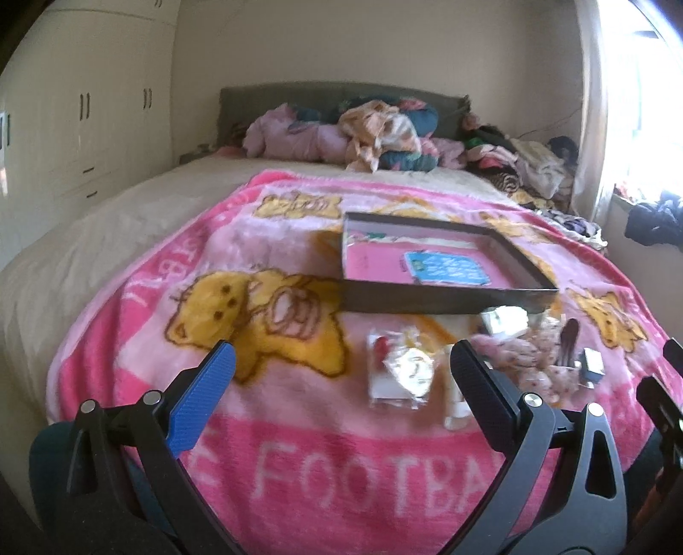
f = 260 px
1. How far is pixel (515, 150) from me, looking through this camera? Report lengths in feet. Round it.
around 5 feet
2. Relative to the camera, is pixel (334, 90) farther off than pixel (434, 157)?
yes
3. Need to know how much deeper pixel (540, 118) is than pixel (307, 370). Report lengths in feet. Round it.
around 5 feet
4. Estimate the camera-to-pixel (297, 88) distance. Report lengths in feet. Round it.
around 6 feet
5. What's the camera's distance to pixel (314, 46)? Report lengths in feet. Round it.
around 6 feet
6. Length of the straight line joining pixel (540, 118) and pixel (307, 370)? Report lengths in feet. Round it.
around 10 feet
